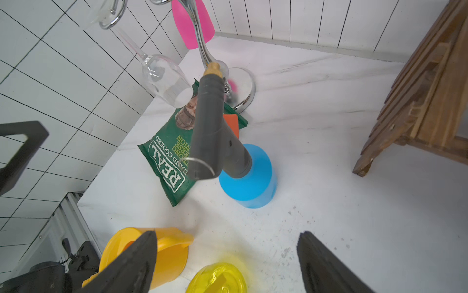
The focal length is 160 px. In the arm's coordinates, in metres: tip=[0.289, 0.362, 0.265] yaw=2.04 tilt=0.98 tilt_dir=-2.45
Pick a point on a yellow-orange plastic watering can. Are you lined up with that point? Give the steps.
Yellow-orange plastic watering can: at (174, 241)
Where the gripper would land if lowered straight down: (271, 239)
Gap right in the image: about -0.148 m
Gap up in the image: about -0.004 m
Image right, in the arm's axes = (cos(yaw), sin(yaw)) = (cos(2.04), sin(2.04)) = (-0.452, 0.892)
Image up, in the arm's axes = (-sin(yaw), cos(yaw)) = (-0.892, -0.452)
Move = gap right * image right + gap up * image up = -0.148 * (-0.452, 0.892) + (-0.004) * (-0.892, -0.452) = (0.070, -0.130) m
New position = tip + move = (0.289, 0.362) + (0.070, -0.130) = (0.359, 0.232) m
Length of the move = sqrt(0.070^2 + (-0.130)^2) = 0.148 m
Lined up (within 0.02 m)? 0.148 >= 0.02, so no
